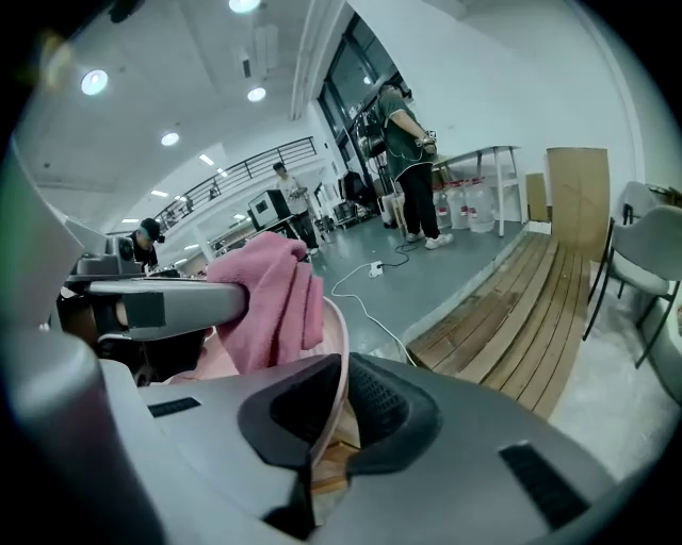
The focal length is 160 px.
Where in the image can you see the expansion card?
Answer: I don't see any expansion card in this image.
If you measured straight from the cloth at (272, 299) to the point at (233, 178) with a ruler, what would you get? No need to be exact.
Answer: ~21 feet
